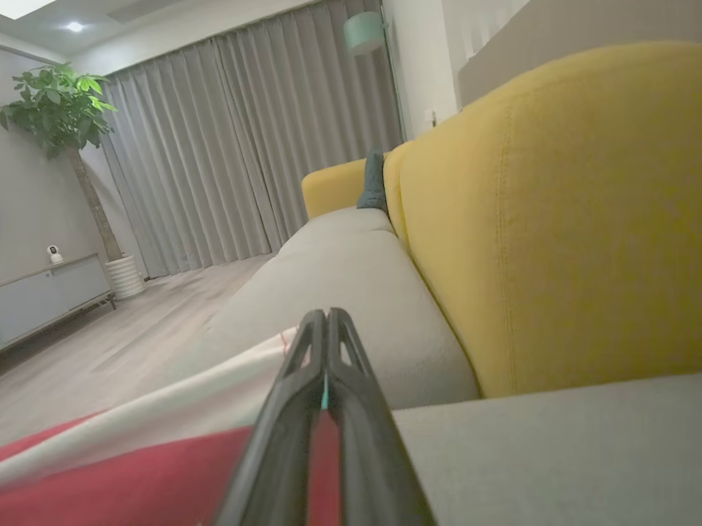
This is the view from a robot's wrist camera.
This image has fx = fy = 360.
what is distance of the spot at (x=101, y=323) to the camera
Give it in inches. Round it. 99 in
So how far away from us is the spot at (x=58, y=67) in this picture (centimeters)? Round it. 290 cm
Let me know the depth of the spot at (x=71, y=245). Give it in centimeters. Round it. 290 cm
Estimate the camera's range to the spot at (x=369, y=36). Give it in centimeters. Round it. 286 cm
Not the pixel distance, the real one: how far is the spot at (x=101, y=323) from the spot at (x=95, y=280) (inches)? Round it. 17 in
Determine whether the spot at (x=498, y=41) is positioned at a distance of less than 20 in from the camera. no
